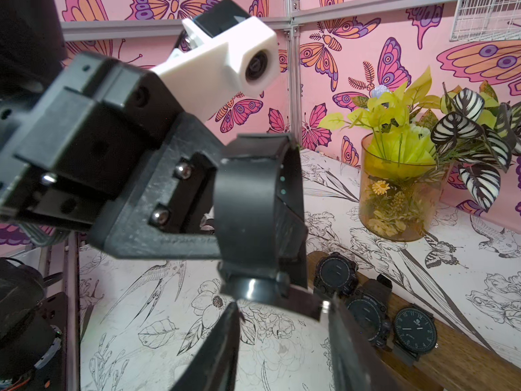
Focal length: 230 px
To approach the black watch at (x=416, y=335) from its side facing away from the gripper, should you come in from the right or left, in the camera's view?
right

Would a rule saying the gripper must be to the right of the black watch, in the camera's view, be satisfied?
no

